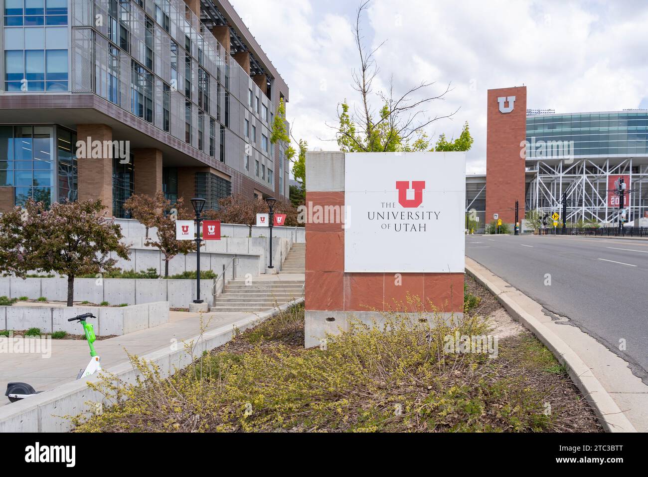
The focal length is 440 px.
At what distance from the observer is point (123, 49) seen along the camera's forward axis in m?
31.2

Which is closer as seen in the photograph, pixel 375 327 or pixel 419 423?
pixel 419 423

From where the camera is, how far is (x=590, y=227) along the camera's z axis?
222 feet

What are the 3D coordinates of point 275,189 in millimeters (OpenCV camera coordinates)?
(-7420, -7496, 67688)

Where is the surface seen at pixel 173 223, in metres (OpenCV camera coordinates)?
(-5.78, -0.56, 17.00)

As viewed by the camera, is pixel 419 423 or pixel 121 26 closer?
pixel 419 423

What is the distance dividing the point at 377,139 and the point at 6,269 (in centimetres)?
1099

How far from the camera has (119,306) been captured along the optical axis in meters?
13.0

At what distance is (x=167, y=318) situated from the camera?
43.9 feet

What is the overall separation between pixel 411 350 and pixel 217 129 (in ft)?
148

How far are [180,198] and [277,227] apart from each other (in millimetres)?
9872

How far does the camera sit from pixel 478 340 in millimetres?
5461

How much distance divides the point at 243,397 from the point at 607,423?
337 cm

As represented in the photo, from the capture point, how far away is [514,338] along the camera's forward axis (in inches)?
250

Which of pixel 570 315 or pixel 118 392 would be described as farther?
pixel 570 315

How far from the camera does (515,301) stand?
884 cm

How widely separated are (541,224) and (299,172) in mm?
71813

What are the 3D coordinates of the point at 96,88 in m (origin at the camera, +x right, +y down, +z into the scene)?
(-14.60, -9.64, 28.44)

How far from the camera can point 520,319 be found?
23.5ft

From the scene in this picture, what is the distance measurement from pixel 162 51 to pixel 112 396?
37504 mm
